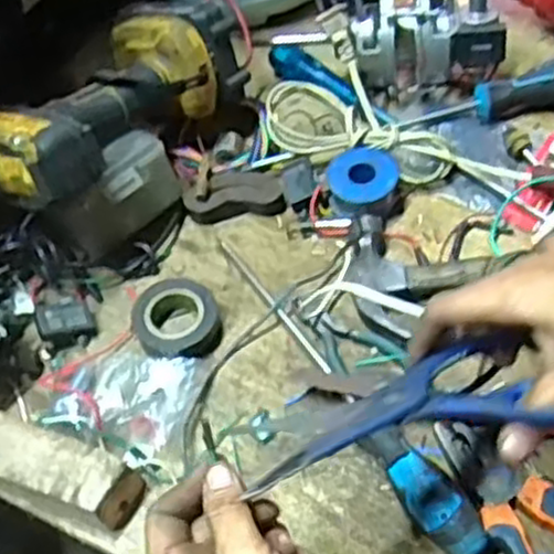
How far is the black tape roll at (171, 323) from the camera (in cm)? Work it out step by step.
Edge pixels: (130, 319), (222, 319)
Physical size ≈ 6.6 cm
Size in pixels = 222 - 130 = 92 px
Focal length ≈ 810 px
Depth = focal length · physical size / size in pixels = 810 · 6.6 / 92 = 58.1 cm
